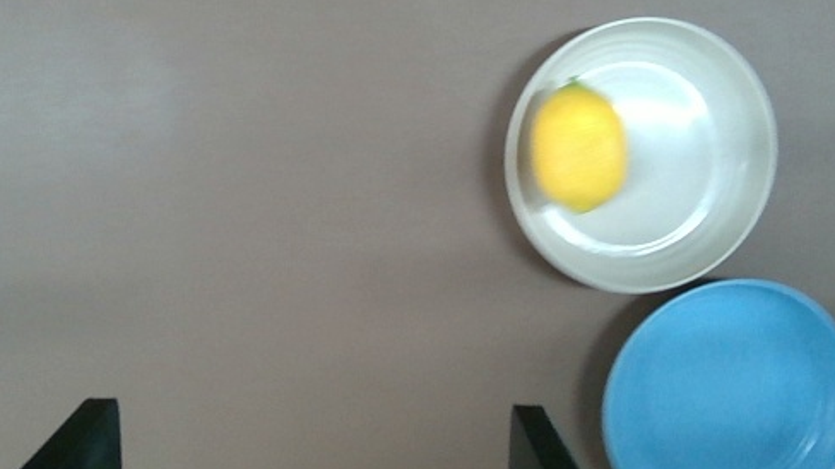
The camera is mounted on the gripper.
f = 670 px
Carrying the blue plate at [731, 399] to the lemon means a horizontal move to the left in the frame.
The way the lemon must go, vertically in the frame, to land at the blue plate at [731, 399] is down.
